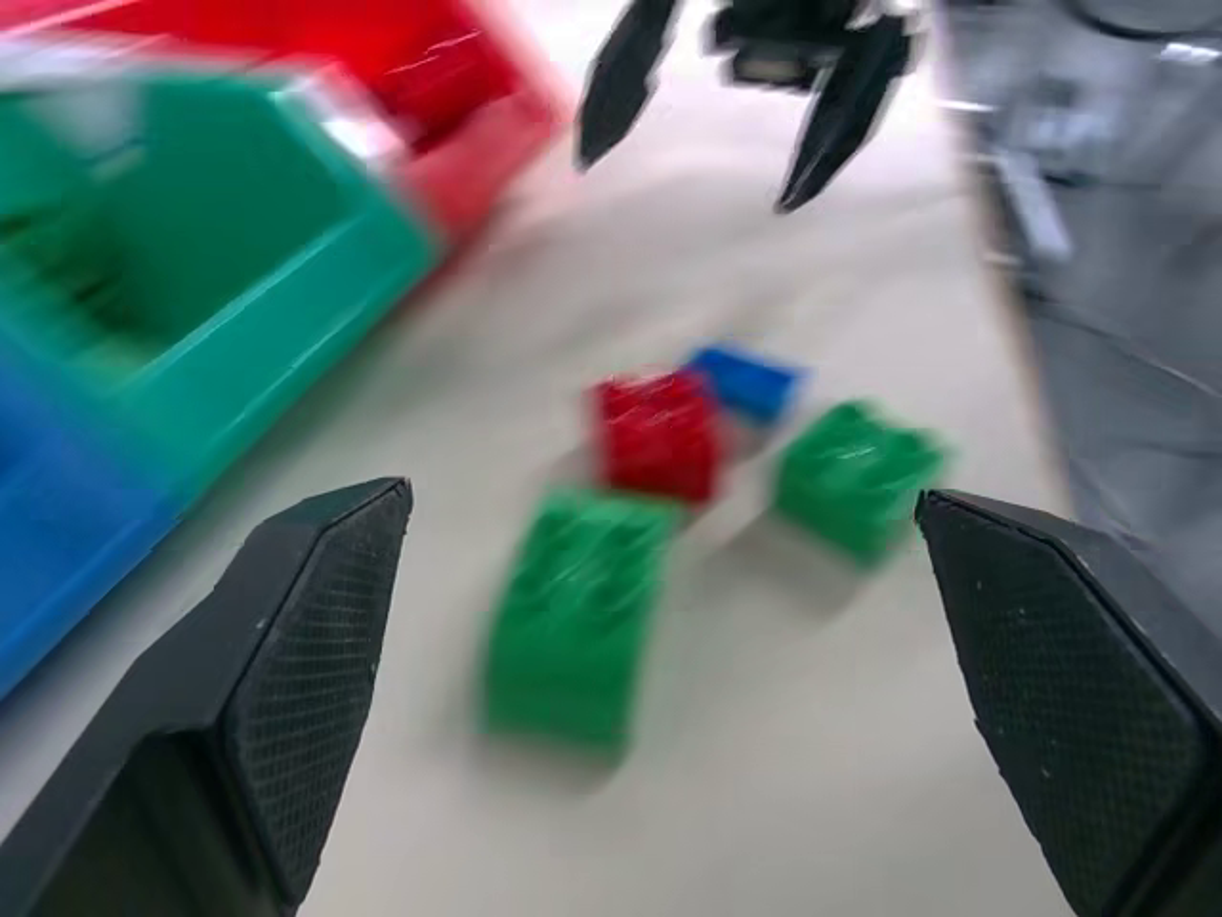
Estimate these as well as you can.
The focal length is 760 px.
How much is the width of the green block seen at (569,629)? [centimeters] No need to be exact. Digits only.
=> 3
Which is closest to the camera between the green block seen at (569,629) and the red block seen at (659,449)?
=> green block
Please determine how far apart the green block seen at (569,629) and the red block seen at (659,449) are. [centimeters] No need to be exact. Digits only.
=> 6
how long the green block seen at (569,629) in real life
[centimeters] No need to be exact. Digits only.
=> 5
